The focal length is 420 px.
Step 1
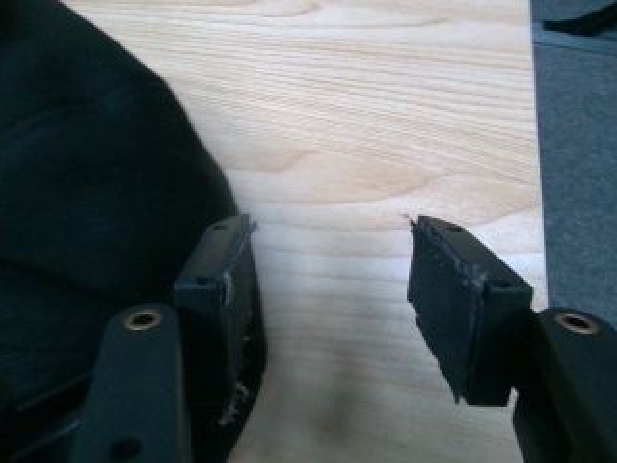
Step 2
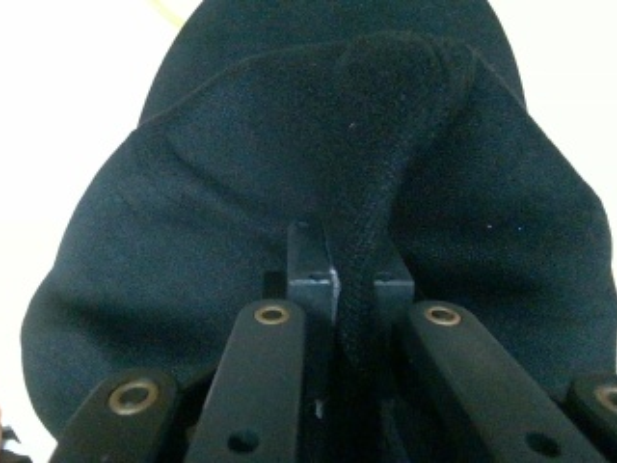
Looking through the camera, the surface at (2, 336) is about 24.4cm away.
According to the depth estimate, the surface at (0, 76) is 24.4cm from the camera.
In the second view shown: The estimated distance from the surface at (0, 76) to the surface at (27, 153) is 4.9cm.
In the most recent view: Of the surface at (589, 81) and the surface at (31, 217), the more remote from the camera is the surface at (589, 81).
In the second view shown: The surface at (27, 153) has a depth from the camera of 24.6cm.
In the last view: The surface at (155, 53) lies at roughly 25.6cm from the camera.
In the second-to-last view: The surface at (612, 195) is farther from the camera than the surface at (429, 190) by 74.0cm.
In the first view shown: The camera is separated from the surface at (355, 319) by 14.7cm.
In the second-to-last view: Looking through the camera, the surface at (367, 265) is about 15.6cm away.
